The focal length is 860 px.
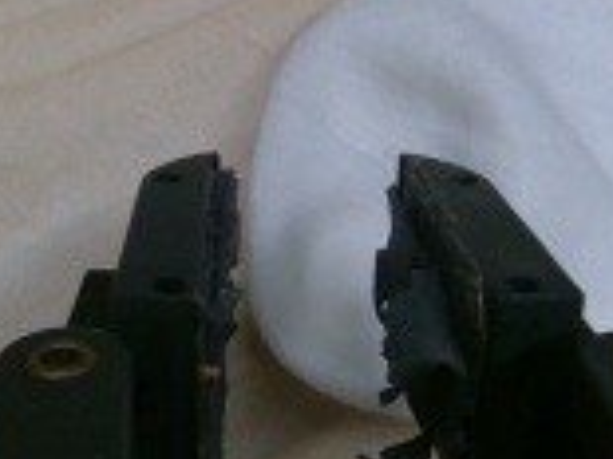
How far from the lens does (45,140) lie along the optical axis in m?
0.123

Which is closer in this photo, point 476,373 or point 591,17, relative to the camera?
point 476,373

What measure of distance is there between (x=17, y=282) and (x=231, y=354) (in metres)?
0.032

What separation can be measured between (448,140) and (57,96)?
0.191ft

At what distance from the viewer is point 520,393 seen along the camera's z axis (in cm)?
7.1

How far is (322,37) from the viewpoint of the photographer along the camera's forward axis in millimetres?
123

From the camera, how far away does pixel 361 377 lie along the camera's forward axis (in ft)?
0.347

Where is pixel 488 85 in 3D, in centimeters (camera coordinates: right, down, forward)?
(2.5, -2.0, 12.1)

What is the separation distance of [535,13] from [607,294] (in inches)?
1.86

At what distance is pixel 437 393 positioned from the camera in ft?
0.251

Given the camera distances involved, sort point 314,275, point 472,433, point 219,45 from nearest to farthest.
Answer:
1. point 472,433
2. point 314,275
3. point 219,45

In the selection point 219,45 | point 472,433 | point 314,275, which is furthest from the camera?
point 219,45

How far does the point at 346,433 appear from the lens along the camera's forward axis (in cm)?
11.3

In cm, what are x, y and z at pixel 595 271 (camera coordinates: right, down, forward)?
(3.8, 0.5, 11.7)

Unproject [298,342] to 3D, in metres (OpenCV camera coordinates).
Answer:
(-0.001, 0.013, 0.103)

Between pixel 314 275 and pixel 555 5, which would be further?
pixel 555 5

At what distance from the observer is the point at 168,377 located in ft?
0.229

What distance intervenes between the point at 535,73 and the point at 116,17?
6.5 centimetres

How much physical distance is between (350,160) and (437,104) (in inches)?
0.66

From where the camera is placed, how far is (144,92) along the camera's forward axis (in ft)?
0.426

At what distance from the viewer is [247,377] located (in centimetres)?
10.7
